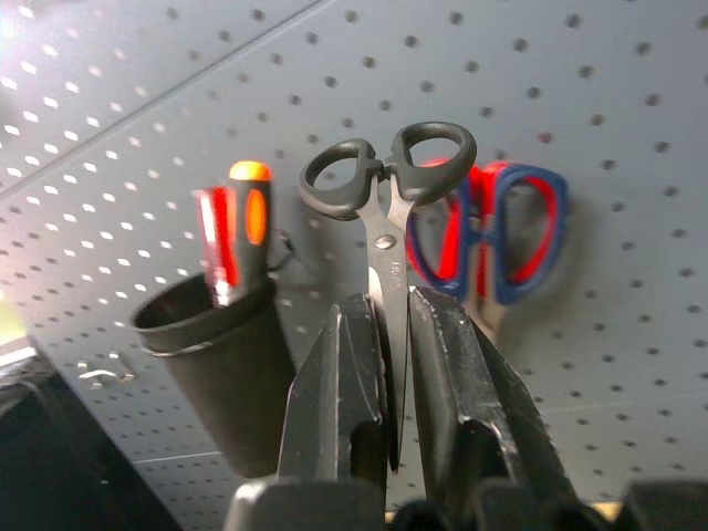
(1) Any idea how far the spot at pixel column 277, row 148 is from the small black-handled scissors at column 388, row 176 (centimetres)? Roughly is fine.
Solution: They're about 15 cm apart.
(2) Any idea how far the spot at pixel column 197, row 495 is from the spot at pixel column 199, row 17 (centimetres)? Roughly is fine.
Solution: They're about 45 cm apart.
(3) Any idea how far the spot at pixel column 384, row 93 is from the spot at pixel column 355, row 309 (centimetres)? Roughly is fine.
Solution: They're about 18 cm apart.
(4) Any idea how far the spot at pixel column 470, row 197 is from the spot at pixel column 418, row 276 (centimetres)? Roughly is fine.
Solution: They're about 6 cm apart.
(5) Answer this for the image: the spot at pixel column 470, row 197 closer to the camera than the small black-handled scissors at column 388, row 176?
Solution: nope
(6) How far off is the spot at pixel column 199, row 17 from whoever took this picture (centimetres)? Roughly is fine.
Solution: Around 25 cm.
